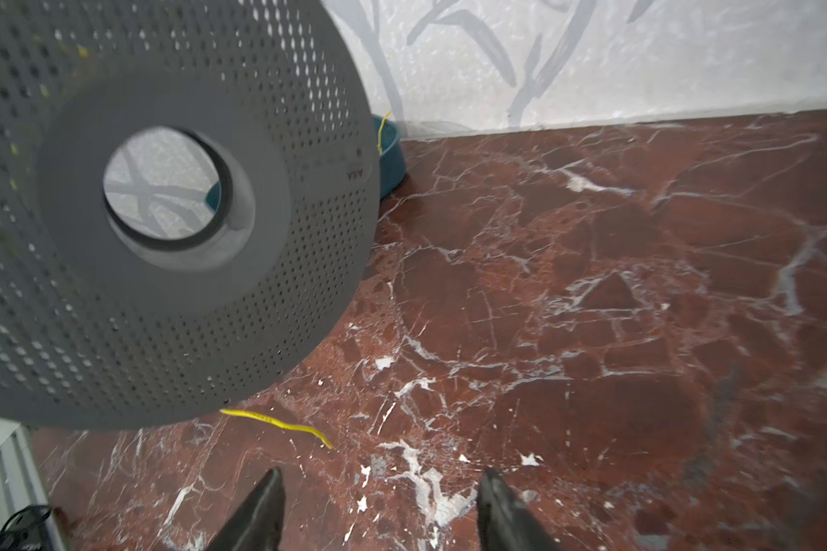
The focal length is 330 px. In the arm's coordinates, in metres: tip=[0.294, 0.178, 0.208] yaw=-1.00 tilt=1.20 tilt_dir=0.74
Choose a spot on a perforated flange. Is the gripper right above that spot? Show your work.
Perforated flange: at (81, 327)
Where the gripper would land: (486, 546)
Error right in the picture: about -0.097 m
Error up in the picture: about 0.048 m
Picture right, in the arm's axes = (cos(yaw), sin(yaw)) = (cos(-1.00), sin(-1.00)) = (0.540, -0.841)
Picture up, in the arm's axes = (-sin(yaw), cos(yaw)) = (0.841, 0.540)
Move = error right * picture right + error up * picture up = -0.097 * (0.540, -0.841) + 0.048 * (0.841, 0.540) = (-0.012, 0.107) m
New position = tip + move = (0.294, 0.178) + (-0.012, 0.107) = (0.282, 0.285) m
Length of the move = sqrt((-0.012)^2 + 0.107^2) = 0.108 m
Lined up (within 0.02 m)? 0.108 >= 0.02, so no
